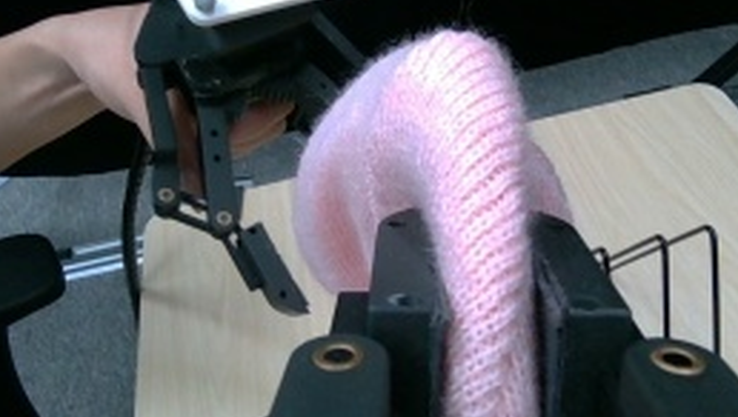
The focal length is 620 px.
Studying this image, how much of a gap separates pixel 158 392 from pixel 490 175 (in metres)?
0.47

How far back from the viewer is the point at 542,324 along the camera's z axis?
8.2 centimetres

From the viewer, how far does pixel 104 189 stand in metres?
1.59

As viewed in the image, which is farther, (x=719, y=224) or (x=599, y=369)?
(x=719, y=224)

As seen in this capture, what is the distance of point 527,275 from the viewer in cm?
8.3

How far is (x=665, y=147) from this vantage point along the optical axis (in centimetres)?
58.5

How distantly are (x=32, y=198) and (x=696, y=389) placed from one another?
1775 mm

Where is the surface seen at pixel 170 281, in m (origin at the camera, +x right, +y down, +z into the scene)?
(-0.175, 0.065, 0.565)

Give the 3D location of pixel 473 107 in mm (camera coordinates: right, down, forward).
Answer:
(15, -14, 88)

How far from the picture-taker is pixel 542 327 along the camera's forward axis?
0.08 meters

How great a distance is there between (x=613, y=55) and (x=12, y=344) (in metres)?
1.56

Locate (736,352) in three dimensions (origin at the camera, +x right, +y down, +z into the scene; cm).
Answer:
(27.5, 10.8, 44.5)

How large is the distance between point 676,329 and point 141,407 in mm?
417

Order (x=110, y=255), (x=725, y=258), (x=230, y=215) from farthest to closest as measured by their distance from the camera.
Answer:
1. (x=110, y=255)
2. (x=725, y=258)
3. (x=230, y=215)

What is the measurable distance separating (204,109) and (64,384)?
4.004 ft

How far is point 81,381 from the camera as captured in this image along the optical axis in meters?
1.27

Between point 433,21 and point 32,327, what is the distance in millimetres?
1075

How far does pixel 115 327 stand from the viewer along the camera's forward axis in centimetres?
134.3

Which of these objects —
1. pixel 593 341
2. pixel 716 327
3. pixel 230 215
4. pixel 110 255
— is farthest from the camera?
pixel 110 255

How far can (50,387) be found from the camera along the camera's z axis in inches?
50.05

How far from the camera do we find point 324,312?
519 millimetres

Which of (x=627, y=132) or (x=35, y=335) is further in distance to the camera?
(x=35, y=335)

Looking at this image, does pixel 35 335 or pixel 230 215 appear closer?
pixel 230 215
